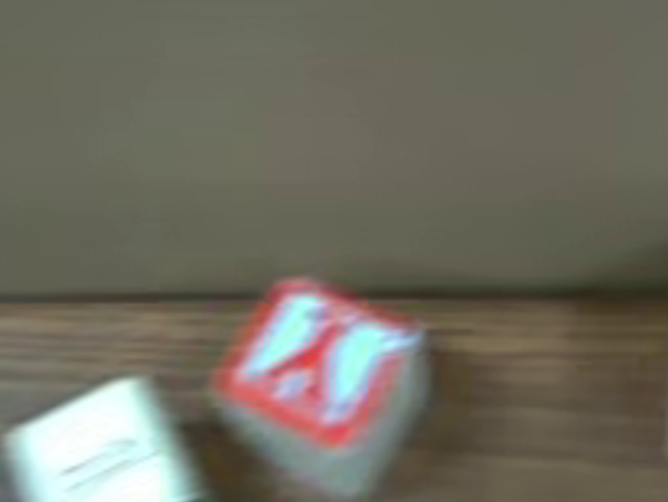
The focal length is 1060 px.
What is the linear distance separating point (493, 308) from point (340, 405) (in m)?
0.057

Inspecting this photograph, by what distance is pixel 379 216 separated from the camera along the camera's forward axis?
23.4 cm

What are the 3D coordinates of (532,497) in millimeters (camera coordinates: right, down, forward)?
(40, 51, 228)

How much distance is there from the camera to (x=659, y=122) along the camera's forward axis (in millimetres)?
204

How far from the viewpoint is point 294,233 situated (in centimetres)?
23.9

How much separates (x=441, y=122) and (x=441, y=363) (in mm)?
63

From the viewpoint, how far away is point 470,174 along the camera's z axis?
0.220 metres

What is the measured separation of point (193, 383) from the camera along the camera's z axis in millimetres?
248

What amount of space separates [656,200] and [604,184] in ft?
0.039

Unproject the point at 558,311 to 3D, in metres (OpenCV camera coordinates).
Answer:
(0.049, 0.014, 0.249)

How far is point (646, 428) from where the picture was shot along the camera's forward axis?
0.767 ft

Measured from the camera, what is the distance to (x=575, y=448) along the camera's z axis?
23.3 cm

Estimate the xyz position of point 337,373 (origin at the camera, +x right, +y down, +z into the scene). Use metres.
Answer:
(0.000, 0.024, 0.212)

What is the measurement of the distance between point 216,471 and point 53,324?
0.193 ft

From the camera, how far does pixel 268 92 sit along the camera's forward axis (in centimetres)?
20.0

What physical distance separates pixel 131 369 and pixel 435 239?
3.05 inches

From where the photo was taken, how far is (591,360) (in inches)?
9.55

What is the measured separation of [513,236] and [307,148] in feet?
0.172
